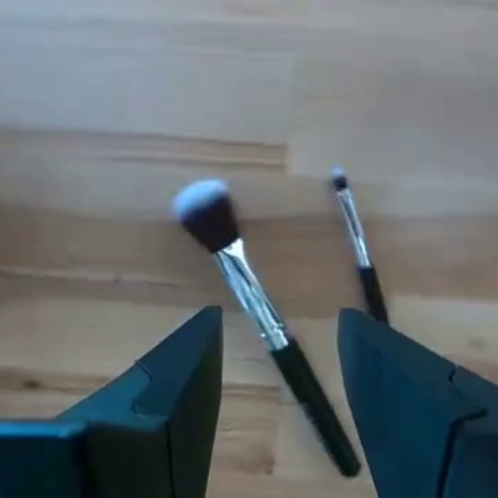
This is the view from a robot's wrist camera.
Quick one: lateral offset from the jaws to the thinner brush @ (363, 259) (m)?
0.035 right
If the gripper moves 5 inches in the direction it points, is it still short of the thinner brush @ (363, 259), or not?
no
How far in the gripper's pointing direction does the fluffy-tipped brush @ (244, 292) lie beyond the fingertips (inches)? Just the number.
2.6
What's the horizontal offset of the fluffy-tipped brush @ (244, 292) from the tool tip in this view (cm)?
1.1 left
